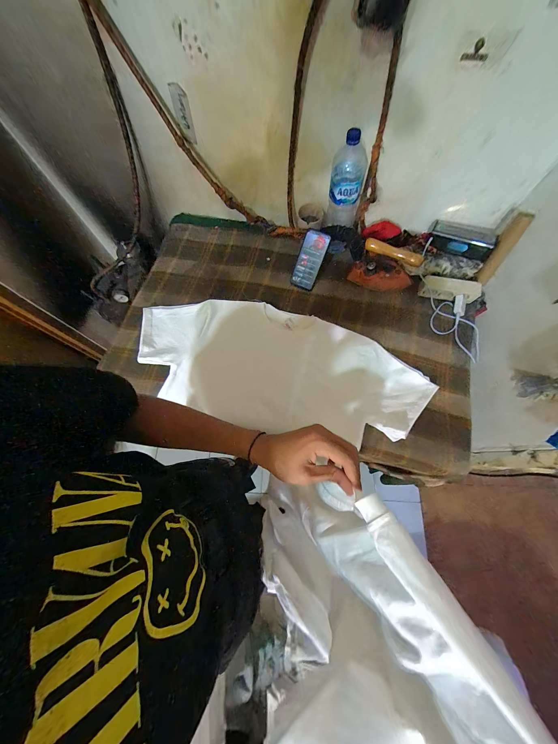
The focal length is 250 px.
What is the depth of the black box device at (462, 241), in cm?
71.8
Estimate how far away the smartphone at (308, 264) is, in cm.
77.1
